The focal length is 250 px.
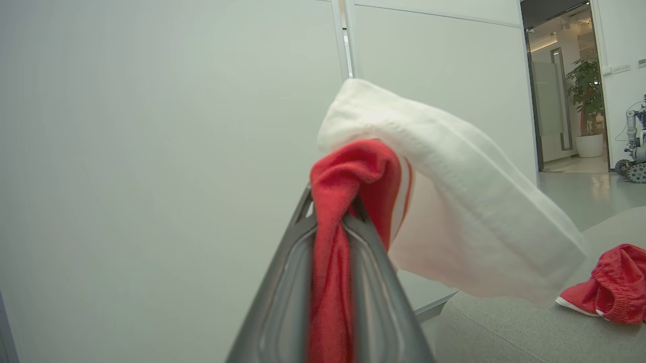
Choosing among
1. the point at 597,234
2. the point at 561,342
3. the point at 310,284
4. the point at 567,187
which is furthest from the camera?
the point at 567,187

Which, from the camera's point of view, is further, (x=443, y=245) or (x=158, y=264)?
(x=158, y=264)

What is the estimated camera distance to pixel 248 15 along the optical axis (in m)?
0.697

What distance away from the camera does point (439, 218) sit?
0.305 feet

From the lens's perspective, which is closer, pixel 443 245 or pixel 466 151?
pixel 466 151

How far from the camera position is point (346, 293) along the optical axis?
0.070 m

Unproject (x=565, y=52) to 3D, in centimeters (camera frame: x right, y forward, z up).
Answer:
(373.6, 357.5, 186.5)

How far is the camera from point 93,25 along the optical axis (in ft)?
1.827

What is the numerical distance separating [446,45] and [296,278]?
1201 millimetres

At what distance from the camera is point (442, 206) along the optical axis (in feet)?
0.288

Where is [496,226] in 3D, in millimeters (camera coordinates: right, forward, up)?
(57, 80, -17)

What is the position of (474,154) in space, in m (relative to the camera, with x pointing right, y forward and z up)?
(0.047, 0.076, 0.006)

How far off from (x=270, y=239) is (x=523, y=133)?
1.322 meters

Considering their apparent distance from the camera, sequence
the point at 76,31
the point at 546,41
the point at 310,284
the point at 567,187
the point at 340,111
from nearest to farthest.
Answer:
the point at 310,284 < the point at 340,111 < the point at 76,31 < the point at 567,187 < the point at 546,41

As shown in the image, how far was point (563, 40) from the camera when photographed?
3547 millimetres

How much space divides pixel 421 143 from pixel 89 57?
31.67 inches

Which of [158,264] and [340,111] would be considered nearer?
[340,111]

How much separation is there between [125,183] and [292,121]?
1.526 feet

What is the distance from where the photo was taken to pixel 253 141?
0.715 meters

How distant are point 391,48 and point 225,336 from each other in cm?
107.7

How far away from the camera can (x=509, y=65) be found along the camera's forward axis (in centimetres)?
116.6

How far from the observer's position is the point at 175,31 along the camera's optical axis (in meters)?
0.628

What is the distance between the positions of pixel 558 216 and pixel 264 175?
69.5cm
